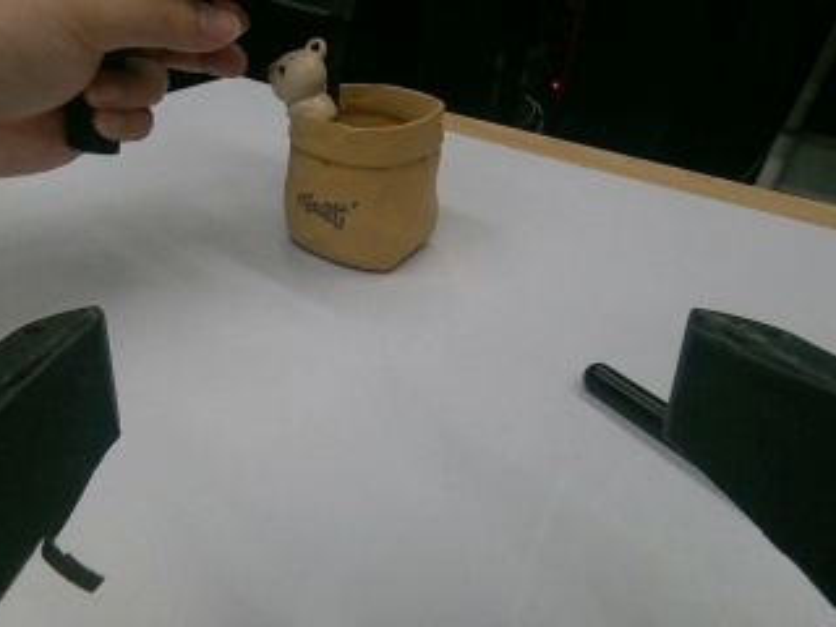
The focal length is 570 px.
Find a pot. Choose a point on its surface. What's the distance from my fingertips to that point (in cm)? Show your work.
Where the fingertips would meet: pixel (388, 346), depth ≈ 11.2 cm
Pot: pixel (361, 178), depth ≈ 26.9 cm
Ahead = object depth - fingertip depth = 26.9 - 11.2 = 15.7 cm
Right of the fingertips ≈ 0.0 cm
Down from the fingertips ≈ -7.0 cm
Distance = √(ahead² + right² + down²) = √(15.7² + 0.0² + (-7.0)²) = 17.2 cm
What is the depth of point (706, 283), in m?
0.29
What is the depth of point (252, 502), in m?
0.19
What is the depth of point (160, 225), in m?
0.35
